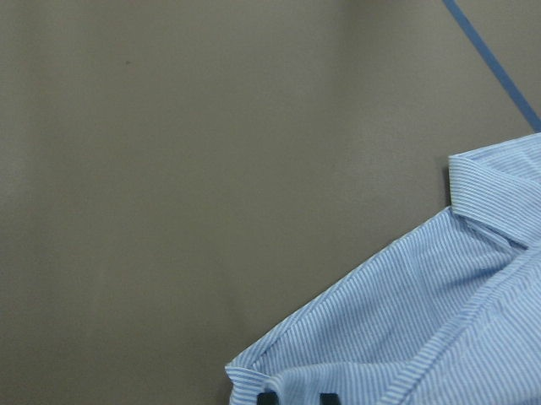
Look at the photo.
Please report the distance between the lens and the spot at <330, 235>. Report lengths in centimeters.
26
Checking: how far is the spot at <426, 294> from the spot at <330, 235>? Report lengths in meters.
0.07
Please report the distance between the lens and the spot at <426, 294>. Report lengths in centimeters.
24
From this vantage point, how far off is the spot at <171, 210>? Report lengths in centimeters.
26
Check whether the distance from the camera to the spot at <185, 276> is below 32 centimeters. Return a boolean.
true
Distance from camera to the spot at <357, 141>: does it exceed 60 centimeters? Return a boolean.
false
